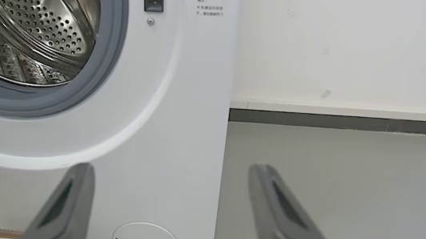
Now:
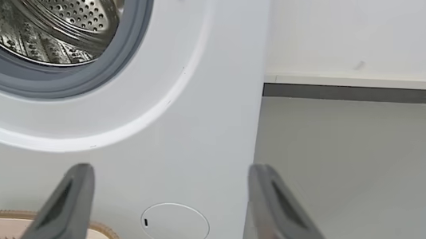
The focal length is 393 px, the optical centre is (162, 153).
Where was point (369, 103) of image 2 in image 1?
[335, 130]
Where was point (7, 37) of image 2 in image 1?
out of view
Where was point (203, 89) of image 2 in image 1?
[173, 111]
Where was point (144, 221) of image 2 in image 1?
out of view
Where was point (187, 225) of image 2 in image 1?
out of view
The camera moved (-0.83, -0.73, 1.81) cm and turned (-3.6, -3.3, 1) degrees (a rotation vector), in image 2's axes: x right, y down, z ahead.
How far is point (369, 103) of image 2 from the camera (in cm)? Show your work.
In image 1: (335, 130)
Lens distortion: small
Corrected for the turn = (335, 130) rotated by (3.6, 3.3, -1) degrees = (363, 101)
Parallax in x = 363 - 369 = -6 px, too small to triangulate
Depth ≈ 107.3 cm
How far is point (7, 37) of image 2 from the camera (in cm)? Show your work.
In image 1: out of view, so can't triangulate
Depth ≈ 67.0 cm
